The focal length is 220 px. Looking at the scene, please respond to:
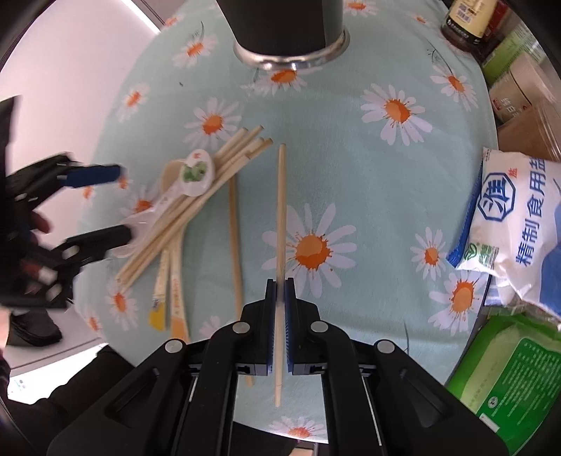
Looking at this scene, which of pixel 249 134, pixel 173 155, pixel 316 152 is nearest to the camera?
pixel 249 134

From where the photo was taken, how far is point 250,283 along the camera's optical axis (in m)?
0.154

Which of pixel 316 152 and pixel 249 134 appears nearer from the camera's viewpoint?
pixel 249 134

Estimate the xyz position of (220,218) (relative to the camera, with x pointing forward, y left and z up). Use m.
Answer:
(0.159, 0.044, 0.011)

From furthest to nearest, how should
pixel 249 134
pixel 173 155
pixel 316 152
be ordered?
pixel 173 155 > pixel 316 152 > pixel 249 134

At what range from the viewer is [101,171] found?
13.2 centimetres

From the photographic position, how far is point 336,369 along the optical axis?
0.184 feet

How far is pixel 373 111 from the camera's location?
138mm

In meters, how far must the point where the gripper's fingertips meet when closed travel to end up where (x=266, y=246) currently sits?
0.037

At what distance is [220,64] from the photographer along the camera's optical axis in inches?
6.50

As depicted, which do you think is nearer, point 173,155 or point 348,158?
point 348,158

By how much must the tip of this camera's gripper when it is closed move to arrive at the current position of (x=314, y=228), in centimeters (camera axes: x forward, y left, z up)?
(1.7, -2.4, 4.0)

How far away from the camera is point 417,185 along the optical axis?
0.431ft

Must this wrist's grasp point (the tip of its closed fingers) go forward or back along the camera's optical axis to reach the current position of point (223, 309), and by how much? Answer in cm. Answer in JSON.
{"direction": "forward", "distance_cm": 2.9}

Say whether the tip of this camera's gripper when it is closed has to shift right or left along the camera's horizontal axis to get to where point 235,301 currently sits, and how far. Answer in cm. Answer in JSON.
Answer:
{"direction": "left", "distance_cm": 3.3}

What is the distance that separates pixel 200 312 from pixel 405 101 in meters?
0.247

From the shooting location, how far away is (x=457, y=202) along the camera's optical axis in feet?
0.405

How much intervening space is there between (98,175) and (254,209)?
141mm

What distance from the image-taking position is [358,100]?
140 millimetres

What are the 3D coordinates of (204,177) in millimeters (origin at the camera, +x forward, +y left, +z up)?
(123, 44, 34)

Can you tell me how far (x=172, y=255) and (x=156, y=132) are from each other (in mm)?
128

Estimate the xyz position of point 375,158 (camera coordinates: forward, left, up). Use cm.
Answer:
(13.8, -7.1, 5.4)

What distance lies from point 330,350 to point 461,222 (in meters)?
0.146

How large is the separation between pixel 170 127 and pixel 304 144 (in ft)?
0.432

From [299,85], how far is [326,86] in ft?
0.074

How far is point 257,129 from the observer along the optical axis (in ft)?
0.417

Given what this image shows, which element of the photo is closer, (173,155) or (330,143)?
(330,143)
